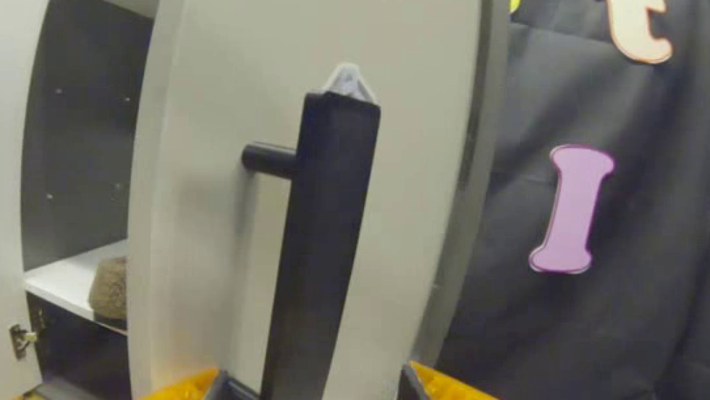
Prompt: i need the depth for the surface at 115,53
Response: 53.9cm.

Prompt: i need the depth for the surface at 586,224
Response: 79.4cm.

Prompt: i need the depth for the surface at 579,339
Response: 84.3cm.

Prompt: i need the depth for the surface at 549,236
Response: 81.6cm.

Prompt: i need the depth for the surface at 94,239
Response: 57.5cm.

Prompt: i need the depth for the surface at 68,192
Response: 49.9cm.

